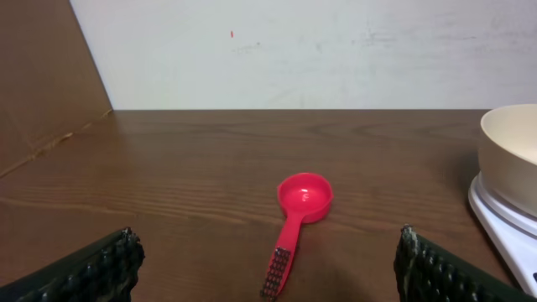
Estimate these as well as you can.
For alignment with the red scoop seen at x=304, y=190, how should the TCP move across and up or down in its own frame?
Move the gripper 4.4 centimeters to the right and 12.6 centimeters down.
